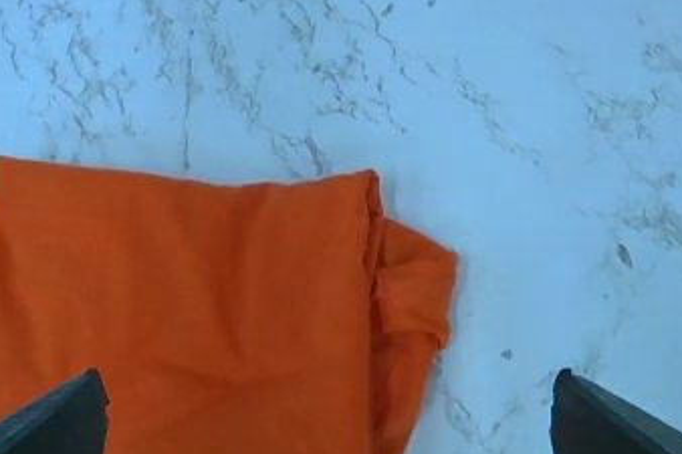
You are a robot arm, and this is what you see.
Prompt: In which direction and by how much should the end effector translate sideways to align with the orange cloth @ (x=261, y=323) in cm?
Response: left 3.4

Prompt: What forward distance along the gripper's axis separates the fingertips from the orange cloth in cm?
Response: 16.1

